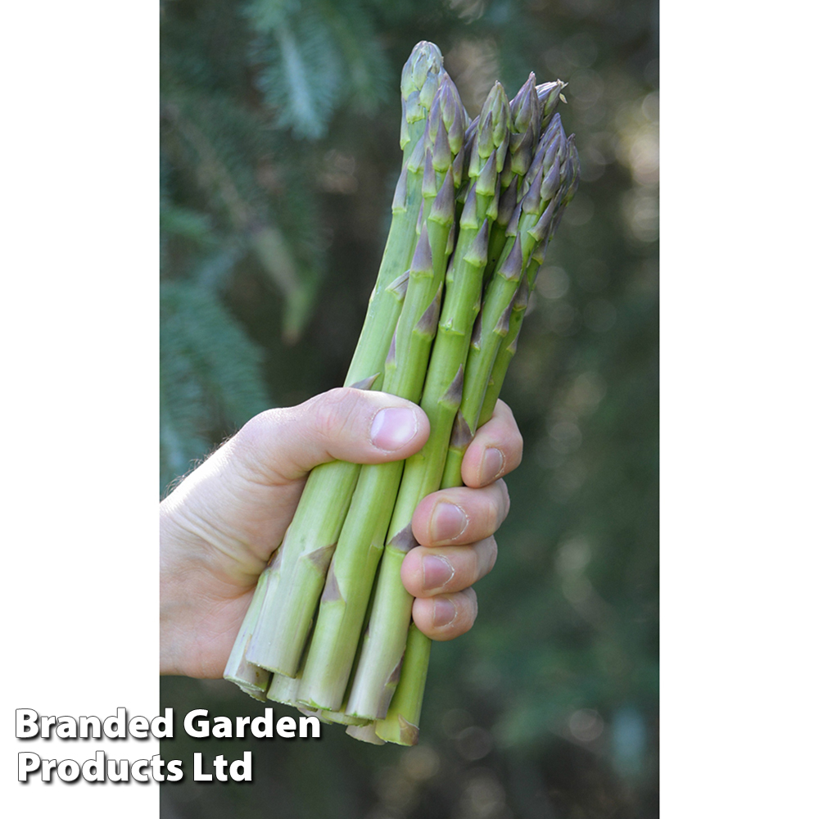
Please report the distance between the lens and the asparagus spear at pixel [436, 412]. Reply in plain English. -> About 34.7 cm from the camera.
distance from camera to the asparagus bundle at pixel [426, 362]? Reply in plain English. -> The camera is 34.8 cm from the asparagus bundle at pixel [426, 362].
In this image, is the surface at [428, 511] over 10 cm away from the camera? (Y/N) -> Y
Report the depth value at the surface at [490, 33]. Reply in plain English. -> It's roughly 43.6 cm from the lens.
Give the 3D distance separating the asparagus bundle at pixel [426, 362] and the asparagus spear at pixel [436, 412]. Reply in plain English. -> ~1.7 cm
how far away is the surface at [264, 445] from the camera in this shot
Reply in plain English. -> It's about 36.5 cm away.
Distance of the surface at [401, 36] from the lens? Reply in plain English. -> It's about 44.5 cm away.
